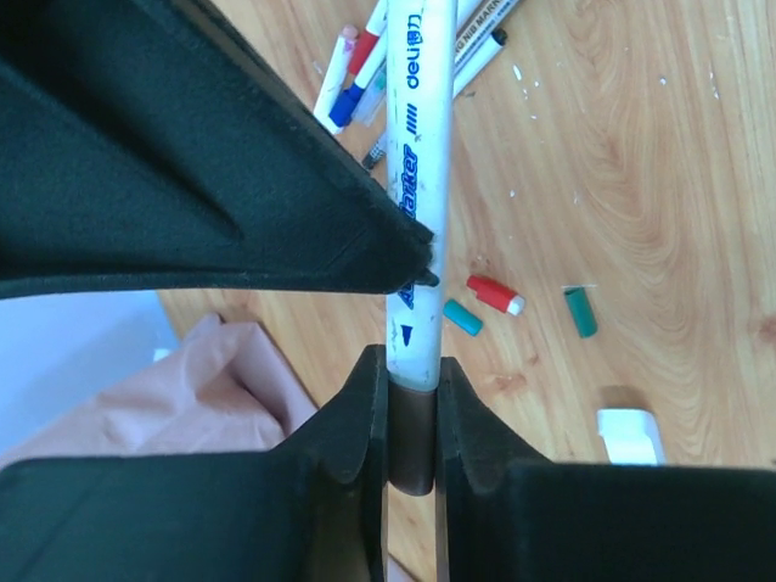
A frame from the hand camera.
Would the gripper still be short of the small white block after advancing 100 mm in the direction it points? no
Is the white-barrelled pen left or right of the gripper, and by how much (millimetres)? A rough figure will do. Lining my fingers up with the white-barrelled pen takes a sideways move of 2 mm to the right.
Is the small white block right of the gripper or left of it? Relative to the end effector, the small white block falls on the right.
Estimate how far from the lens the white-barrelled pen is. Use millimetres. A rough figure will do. The white-barrelled pen sits 98 mm from the camera.
